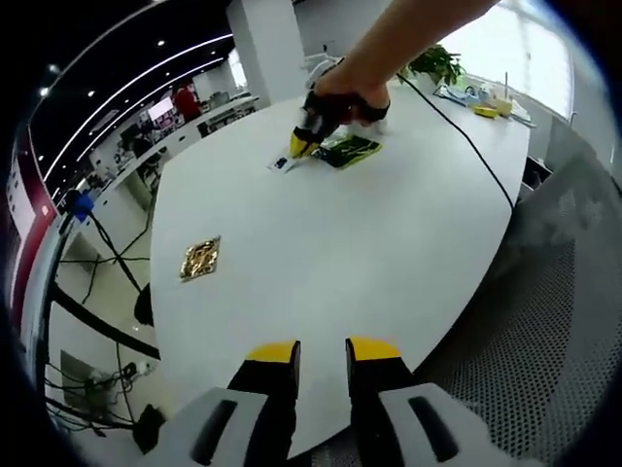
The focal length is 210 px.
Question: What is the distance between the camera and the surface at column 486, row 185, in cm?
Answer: About 24.4 cm.

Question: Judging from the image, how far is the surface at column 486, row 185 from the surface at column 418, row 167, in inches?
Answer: roughly 4.9 in

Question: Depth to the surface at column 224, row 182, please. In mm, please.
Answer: 387 mm.

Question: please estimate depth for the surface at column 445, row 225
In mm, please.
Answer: 212 mm from the camera.

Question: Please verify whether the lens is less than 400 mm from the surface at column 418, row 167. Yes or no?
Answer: yes

